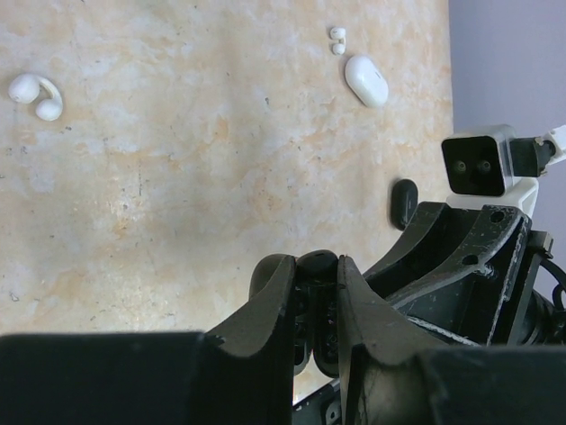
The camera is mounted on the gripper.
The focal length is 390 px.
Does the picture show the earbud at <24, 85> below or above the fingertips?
above

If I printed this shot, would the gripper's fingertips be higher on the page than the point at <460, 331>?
yes

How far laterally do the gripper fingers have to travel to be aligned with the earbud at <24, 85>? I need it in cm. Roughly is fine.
17 centimeters to the left

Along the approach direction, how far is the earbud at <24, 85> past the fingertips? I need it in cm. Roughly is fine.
12 centimeters

